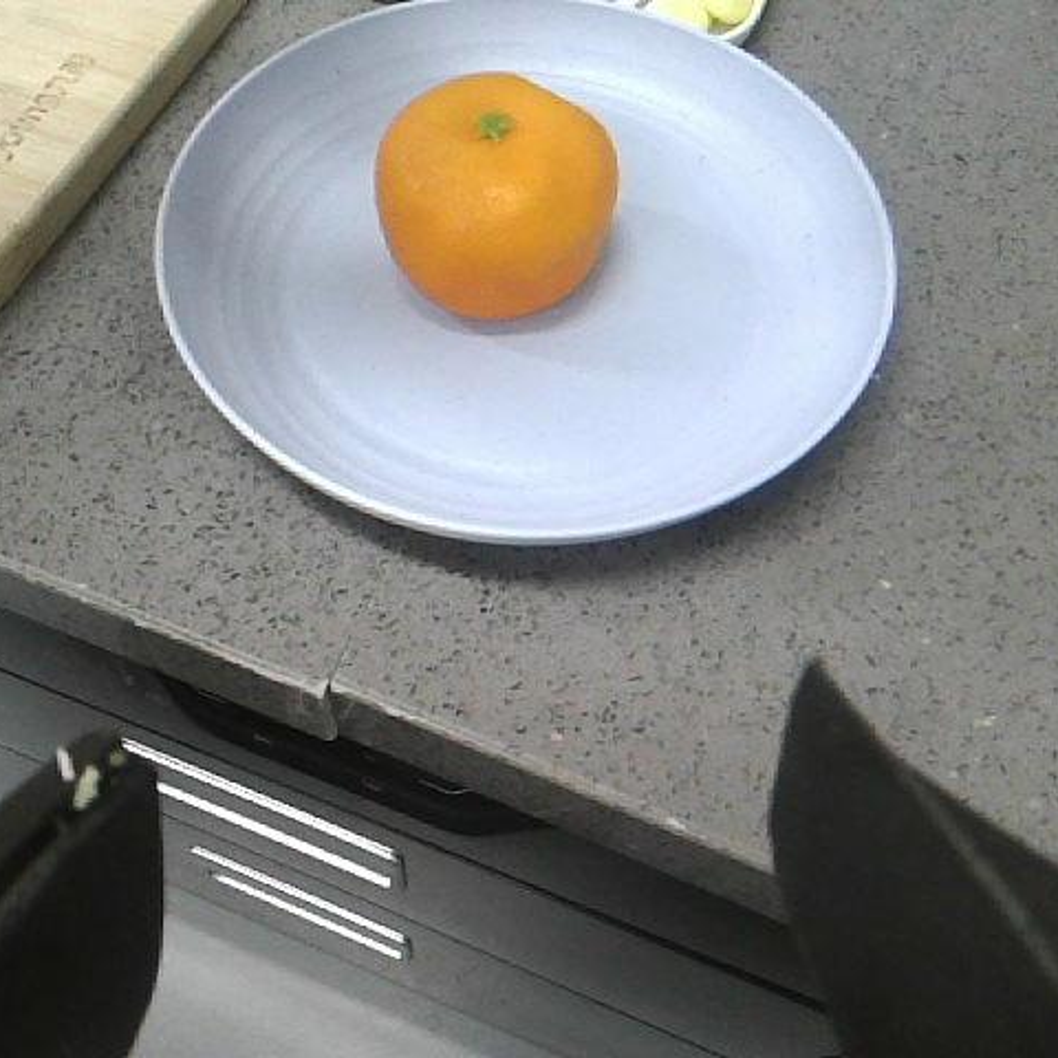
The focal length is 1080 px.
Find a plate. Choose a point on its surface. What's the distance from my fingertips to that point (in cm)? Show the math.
Where the fingertips would meet: pixel (466, 801), depth ≈ 11.7 cm
Plate: pixel (721, 336), depth ≈ 34.9 cm
Ahead = object depth - fingertip depth = 34.9 - 11.7 = 23.2 cm
Right of the fingertips ≈ 8.8 cm
Down from the fingertips ≈ -8.6 cm
Total distance = sqrt(ahead^2 + right^2 + down^2) = sqrt(23.2^2 + 8.8^2 + (-8.6)^2) = 26.3 cm
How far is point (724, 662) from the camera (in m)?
0.298
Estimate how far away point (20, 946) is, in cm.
8.4
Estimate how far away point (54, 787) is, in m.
0.097
